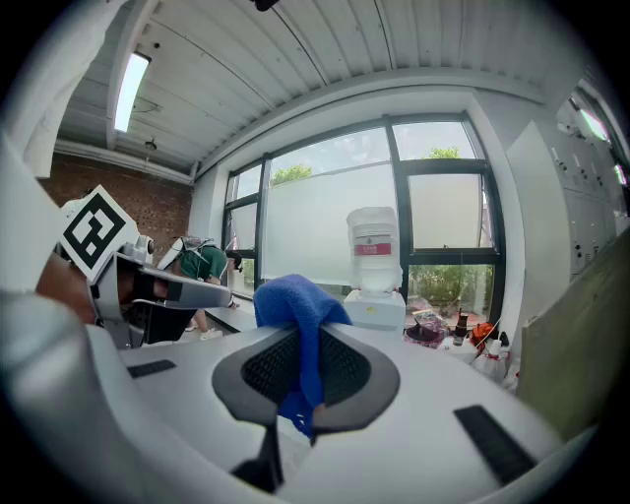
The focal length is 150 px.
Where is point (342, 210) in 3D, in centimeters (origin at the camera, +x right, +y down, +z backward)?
(28.5, -41.1, -147.3)

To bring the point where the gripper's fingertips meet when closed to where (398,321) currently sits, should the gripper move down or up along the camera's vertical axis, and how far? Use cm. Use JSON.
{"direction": "down", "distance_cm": 27.1}

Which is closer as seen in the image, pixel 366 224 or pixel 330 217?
pixel 366 224

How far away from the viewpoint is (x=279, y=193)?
1.858 m

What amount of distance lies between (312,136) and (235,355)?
217.1 cm

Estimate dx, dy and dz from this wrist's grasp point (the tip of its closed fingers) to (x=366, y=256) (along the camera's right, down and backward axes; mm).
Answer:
(267, -24, -605)

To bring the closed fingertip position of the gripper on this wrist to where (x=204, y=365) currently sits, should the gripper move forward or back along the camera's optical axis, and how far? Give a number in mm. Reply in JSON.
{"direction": "back", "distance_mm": 62}

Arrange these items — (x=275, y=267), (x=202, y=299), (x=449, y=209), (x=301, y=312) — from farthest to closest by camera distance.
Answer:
(x=275, y=267) → (x=449, y=209) → (x=202, y=299) → (x=301, y=312)

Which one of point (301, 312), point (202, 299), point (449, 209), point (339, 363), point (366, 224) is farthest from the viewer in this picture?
point (449, 209)

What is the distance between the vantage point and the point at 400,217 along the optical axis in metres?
1.161

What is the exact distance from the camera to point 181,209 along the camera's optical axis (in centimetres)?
244.2

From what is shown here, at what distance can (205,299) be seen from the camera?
5.37 inches

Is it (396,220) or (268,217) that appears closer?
(396,220)

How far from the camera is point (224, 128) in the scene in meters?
1.611

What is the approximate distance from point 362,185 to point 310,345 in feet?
5.097

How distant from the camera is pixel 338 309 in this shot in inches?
4.35

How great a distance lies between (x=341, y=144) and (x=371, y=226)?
1363 mm

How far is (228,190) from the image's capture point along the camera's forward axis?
2.335 m

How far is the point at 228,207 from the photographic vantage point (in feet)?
7.512

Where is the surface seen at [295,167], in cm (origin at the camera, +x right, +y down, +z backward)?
(-23.4, -106.4, -176.7)

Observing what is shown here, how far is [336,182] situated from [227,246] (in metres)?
1.996

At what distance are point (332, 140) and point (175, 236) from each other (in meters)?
3.307

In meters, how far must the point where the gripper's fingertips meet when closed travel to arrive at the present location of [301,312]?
0.015

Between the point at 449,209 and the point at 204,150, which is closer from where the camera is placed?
the point at 449,209

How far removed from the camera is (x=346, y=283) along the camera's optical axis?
4.679 feet

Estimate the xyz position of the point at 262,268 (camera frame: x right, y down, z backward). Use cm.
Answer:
(-68.0, 23.3, -189.8)

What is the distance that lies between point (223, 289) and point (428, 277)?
61.61 inches
